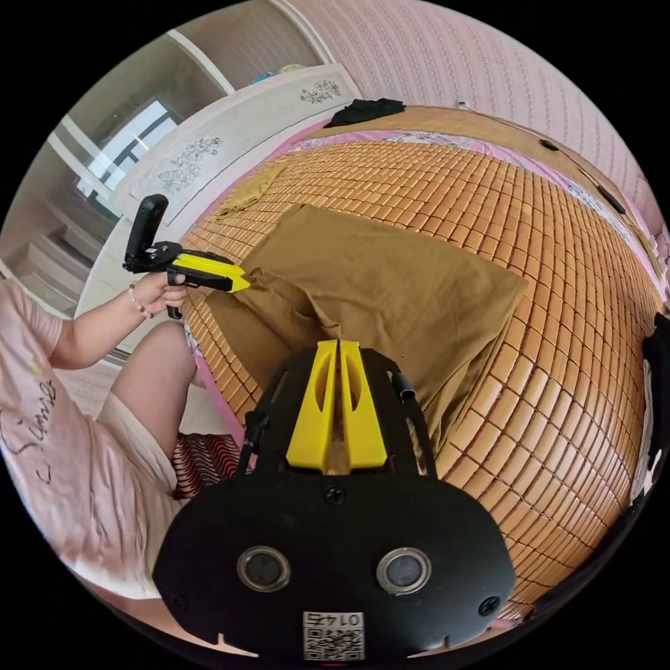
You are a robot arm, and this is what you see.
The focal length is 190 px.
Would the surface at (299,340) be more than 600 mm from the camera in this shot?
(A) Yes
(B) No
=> (B) No
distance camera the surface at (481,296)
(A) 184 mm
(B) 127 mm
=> (A) 184 mm
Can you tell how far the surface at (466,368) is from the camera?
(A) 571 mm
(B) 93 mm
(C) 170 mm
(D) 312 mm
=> (C) 170 mm
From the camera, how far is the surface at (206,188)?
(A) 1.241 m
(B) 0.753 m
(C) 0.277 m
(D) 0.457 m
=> (B) 0.753 m
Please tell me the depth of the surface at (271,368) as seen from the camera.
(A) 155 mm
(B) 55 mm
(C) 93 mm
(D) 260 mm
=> (D) 260 mm
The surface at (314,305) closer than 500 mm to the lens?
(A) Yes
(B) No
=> (A) Yes
